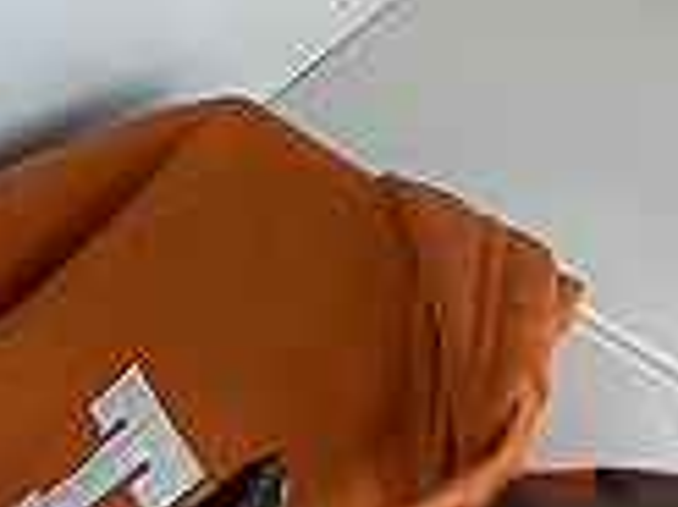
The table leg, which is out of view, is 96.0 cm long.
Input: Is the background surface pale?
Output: Yes, it is
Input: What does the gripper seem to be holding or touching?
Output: A dark tip is over the orange garment, but it isn't clear whether it is touching it.
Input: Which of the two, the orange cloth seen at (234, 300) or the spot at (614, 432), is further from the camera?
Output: spot at (614, 432)
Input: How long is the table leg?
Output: 96.0 cm
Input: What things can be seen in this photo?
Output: A garment, a pale surface with seams, dark gripper parts
